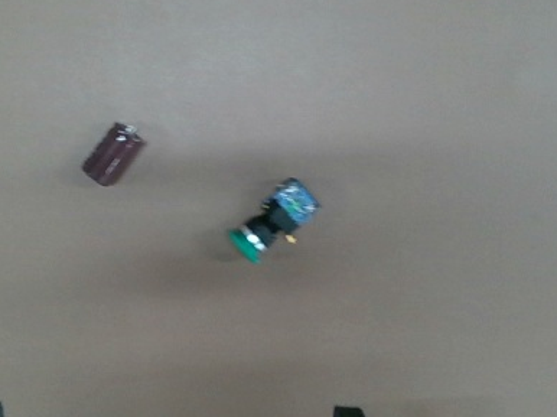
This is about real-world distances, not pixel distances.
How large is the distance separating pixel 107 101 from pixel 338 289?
0.891ft

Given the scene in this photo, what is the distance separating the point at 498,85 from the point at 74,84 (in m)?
0.371

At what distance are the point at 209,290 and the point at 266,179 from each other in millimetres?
116

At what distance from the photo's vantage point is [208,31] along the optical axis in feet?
1.562

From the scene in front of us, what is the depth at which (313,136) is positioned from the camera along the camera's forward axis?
0.503 m

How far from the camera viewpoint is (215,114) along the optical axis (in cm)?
49.0

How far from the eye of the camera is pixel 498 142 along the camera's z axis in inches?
20.61

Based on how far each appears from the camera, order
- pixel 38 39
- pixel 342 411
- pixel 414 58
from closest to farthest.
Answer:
pixel 342 411 → pixel 38 39 → pixel 414 58

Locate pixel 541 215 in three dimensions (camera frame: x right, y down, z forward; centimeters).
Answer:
(23.8, 0.7, 54.1)

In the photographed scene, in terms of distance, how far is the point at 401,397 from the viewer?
56.0 cm

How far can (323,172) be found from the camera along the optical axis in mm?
510

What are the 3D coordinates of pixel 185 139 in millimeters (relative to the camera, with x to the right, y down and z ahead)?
(-83, -62, 491)

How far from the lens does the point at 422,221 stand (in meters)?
0.529

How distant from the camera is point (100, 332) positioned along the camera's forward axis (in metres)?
0.515

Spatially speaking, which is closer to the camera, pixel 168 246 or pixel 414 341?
pixel 168 246

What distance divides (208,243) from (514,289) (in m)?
0.291

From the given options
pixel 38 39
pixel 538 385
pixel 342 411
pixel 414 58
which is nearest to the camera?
pixel 342 411

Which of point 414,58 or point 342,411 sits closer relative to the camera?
point 342,411

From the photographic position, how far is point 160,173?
49.4cm

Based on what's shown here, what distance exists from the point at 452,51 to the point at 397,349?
278mm

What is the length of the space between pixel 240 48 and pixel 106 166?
15.4 cm

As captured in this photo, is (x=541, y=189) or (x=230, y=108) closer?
(x=230, y=108)

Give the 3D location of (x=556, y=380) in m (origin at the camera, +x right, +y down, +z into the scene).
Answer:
(0.268, 0.167, 0.574)
